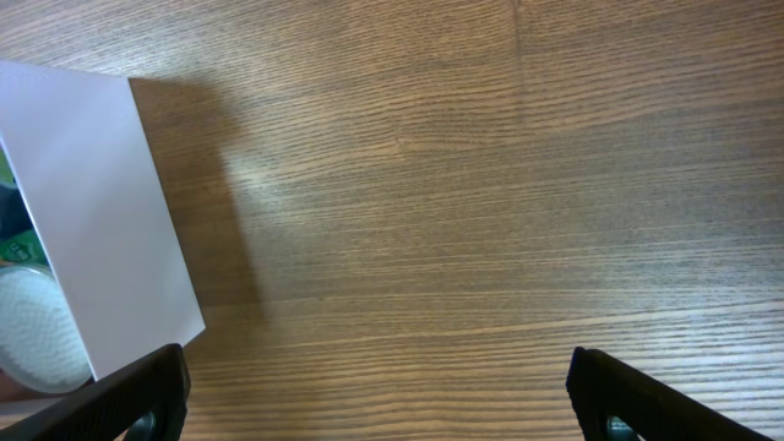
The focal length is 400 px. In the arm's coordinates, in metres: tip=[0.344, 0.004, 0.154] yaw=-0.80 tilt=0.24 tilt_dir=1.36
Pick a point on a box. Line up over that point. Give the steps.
Box: pixel (71, 134)
Spot straight below the gripper: (425, 216)
Gap right in the picture ≈ -0.195 m
Gap up in the picture ≈ 0.052 m
Picture right, in the arm's axes = (cos(yaw), sin(yaw)) = (cos(-0.80), sin(-0.80)) = (0.697, -0.717)
Picture up, in the arm's axes = (-sin(yaw), cos(yaw)) = (0.717, 0.697)
Move = gap right * picture right + gap up * picture up = -0.195 * (0.697, -0.717) + 0.052 * (0.717, 0.697) = (-0.099, 0.176) m
Target = tip + move = (0.344, 0.004) + (-0.099, 0.176) = (0.245, 0.180) m
Length of the move = sqrt((-0.099)^2 + 0.176^2) = 0.202 m
Lined up before the move (within 0.02 m)? 0.202 >= 0.02, so no
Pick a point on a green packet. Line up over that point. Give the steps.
Green packet: pixel (20, 249)
Spot straight below the gripper: (425, 216)
Gap right in the picture ≈ -0.218 m
Gap up in the picture ≈ -0.010 m
Picture right, in the arm's axes = (cos(yaw), sin(yaw)) = (cos(-0.80), sin(-0.80)) = (0.697, -0.717)
Picture up, in the arm's axes = (-sin(yaw), cos(yaw)) = (0.717, 0.697)
Move = gap right * picture right + gap up * picture up = -0.218 * (0.697, -0.717) + (-0.010) * (0.717, 0.697) = (-0.159, 0.149) m
Target = tip + move = (0.344, 0.004) + (-0.159, 0.149) = (0.185, 0.153) m
Length of the move = sqrt((-0.159)^2 + 0.149^2) = 0.218 m
Lined up before the move (within 0.02 m)? 0.218 >= 0.02, so no
